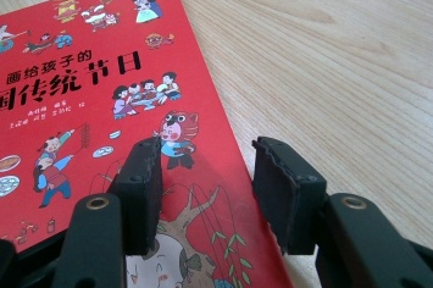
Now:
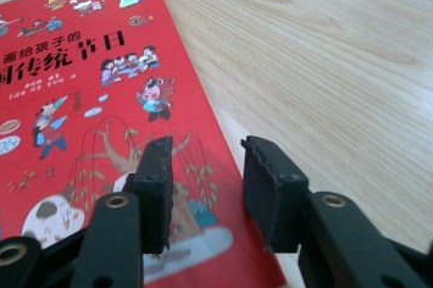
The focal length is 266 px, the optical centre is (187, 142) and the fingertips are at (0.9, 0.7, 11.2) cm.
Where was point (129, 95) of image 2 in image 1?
[145, 134]
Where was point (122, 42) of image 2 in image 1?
[138, 65]
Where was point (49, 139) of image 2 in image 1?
[52, 183]
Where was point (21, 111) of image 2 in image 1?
[22, 145]
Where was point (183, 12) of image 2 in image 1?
[207, 29]
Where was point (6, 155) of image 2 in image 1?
[3, 199]
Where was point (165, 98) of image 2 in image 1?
[187, 140]
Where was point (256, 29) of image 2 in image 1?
[293, 54]
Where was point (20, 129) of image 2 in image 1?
[19, 168]
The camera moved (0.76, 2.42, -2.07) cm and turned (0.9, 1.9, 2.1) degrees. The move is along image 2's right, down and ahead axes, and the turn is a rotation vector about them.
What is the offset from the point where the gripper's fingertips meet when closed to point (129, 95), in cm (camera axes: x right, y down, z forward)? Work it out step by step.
Same point in image 1: (145, 134)
Lens distortion: small
With the camera's turn undone = (145, 134) rotated by (-0.9, -1.9, -2.1) degrees = (136, 140)
Parallax in y = 140 - 95 = 45 px
Pixels from centre = 140 - 142 = -2 px
Depth = (focal length * move down - pixels from centre * move ahead) / parallax = (266 * 2.42 - (-2) * (-2.07)) / 45 = (643.72 - 4.14) / 45 = 639.58 / 45 = 14.2 cm
Right of the camera = (x - centre x) * depth / focal length = (129 - 187) * 14.2 / 266 = -3.1 cm
Down from the camera = (y - centre y) * depth / focal length = (95 - 142) * 14.2 / 266 = -2.5 cm
From the fingertips = (right, down, depth) - fingertips = (-3.1, -2.5, 14.2) - (0.9, 0.7, 11.2) = (-4.0, -3.2, 3.0) cm
Between the fingers? no
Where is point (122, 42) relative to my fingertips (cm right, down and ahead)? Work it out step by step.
Same point in image 1: (138, 65)
Lens distortion: small
With the camera's turn undone = (138, 65) rotated by (-0.9, -1.9, -2.1) degrees = (126, 71)
Parallax in y = 71 - 42 = 29 px
Pixels from centre = 71 - 142 = -71 px
Depth = (focal length * move down - pixels from centre * move ahead) / parallax = (266 * 2.42 - (-71) * (-2.07)) / 29 = (643.72 - 146.97) / 29 = 496.75 / 29 = 17.1 cm
Right of the camera = (x - centre x) * depth / focal length = (122 - 187) * 17.1 / 266 = -4.2 cm
Down from the camera = (y - centre y) * depth / focal length = (42 - 142) * 17.1 / 266 = -6.4 cm
From the fingertips = (right, down, depth) - fingertips = (-4.2, -6.4, 17.1) - (0.9, 0.7, 11.2) = (-5.1, -7.1, 5.9) cm
Between the fingers? no
